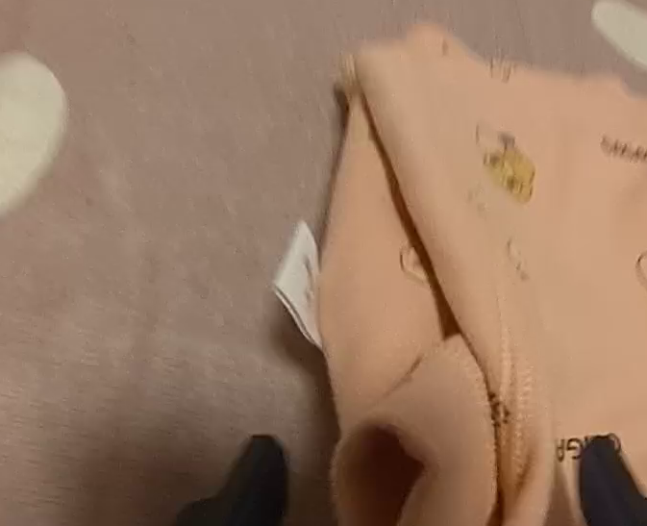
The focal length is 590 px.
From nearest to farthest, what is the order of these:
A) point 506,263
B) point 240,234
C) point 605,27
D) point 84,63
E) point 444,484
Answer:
1. point 444,484
2. point 506,263
3. point 240,234
4. point 84,63
5. point 605,27

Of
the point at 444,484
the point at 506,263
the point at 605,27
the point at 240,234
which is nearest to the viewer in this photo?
the point at 444,484

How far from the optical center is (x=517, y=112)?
194 millimetres

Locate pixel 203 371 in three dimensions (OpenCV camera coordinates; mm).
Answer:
(-32, 27, 150)

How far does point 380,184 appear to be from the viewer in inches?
6.05

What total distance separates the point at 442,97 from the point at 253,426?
111mm

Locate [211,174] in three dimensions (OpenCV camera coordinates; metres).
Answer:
(-0.036, -0.028, 0.183)

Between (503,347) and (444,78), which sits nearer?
(503,347)

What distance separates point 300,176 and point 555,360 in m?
0.097

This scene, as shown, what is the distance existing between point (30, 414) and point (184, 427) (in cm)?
4.1

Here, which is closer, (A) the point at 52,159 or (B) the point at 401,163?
(B) the point at 401,163

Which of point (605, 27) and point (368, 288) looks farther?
point (605, 27)

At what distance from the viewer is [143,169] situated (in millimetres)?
179

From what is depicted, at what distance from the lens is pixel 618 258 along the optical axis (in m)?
0.175

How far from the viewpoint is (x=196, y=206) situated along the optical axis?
17.6 cm

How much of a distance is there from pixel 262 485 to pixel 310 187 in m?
0.111

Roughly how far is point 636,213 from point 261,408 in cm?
14.2

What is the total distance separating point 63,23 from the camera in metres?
0.210

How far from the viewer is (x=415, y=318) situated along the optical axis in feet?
0.423

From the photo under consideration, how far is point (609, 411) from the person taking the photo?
0.470ft

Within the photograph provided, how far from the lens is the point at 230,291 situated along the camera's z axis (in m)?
0.163

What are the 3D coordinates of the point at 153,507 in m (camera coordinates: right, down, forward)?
(-0.043, 0.057, 0.129)
